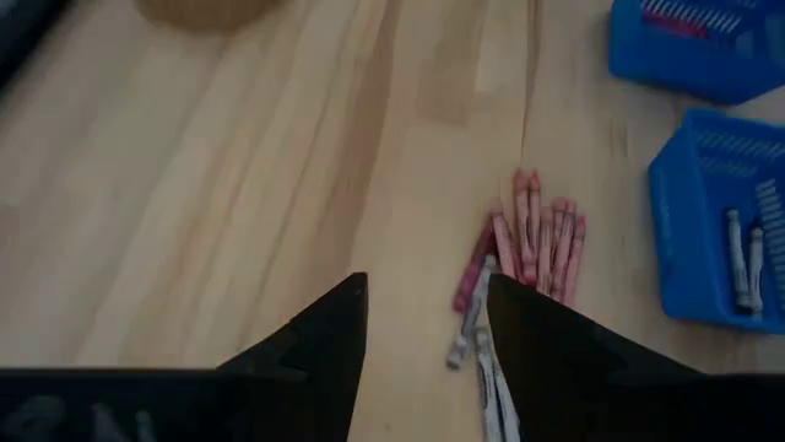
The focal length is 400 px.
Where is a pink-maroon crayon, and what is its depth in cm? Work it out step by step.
Pixel: (486, 244)
Edges: (457, 311), (492, 230)
Size in pixels = sqrt((492 - 457)^2 + (311 - 230)^2) = 88 px
Actual size: about 6.4 cm
Depth = focal length * actual size / size in pixels = 400 * 6.4 / 88 = 29.1 cm
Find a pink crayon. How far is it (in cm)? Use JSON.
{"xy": [573, 265], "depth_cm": 28.3}
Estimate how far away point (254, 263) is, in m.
0.265
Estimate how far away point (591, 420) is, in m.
0.061
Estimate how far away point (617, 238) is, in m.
0.303
